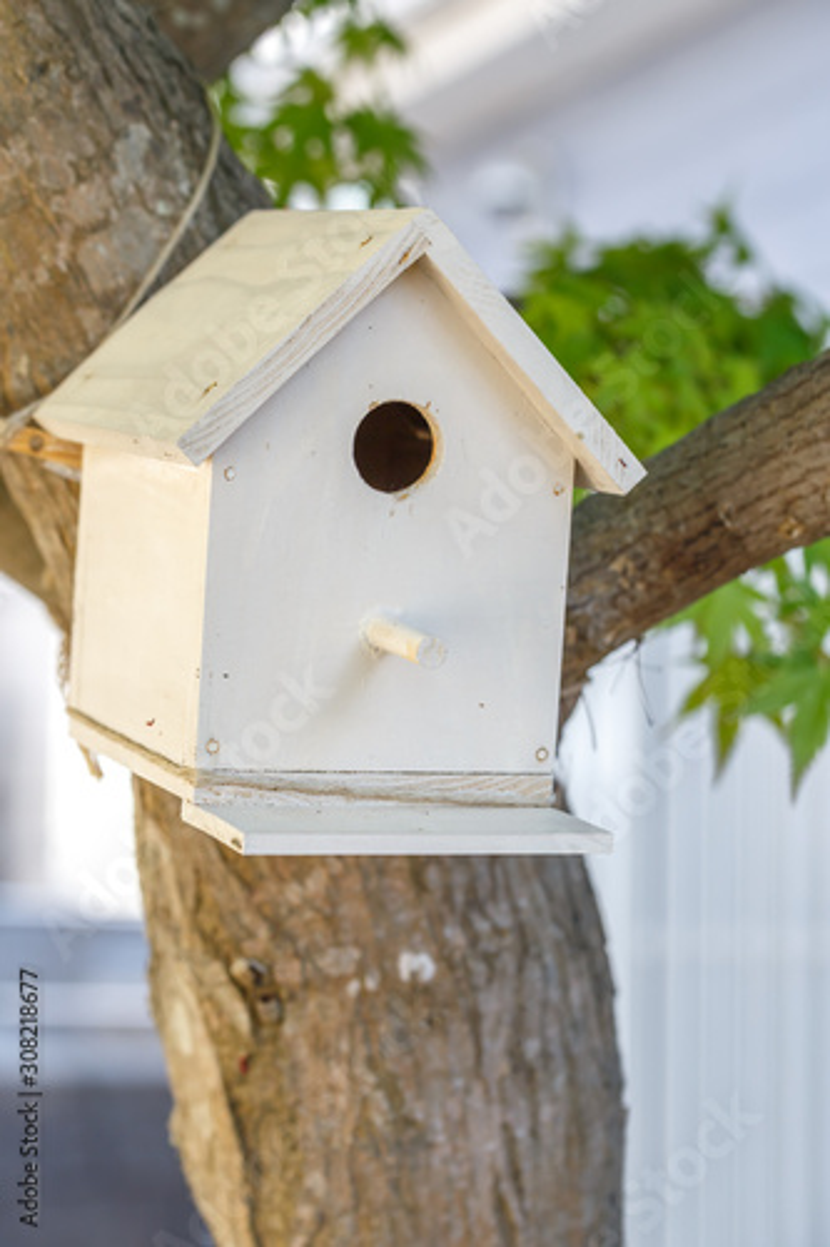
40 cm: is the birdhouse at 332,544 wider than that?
No
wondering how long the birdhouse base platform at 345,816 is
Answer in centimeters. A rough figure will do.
18 cm
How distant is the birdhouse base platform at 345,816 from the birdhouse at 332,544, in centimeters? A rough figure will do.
9 cm
